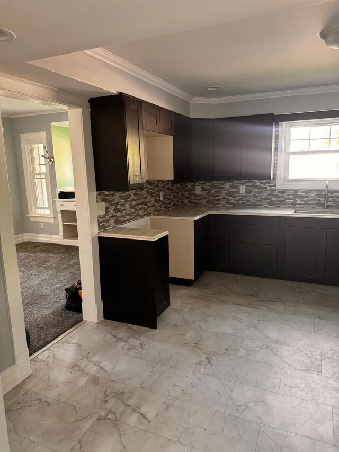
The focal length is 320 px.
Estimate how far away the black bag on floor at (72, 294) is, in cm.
346.1
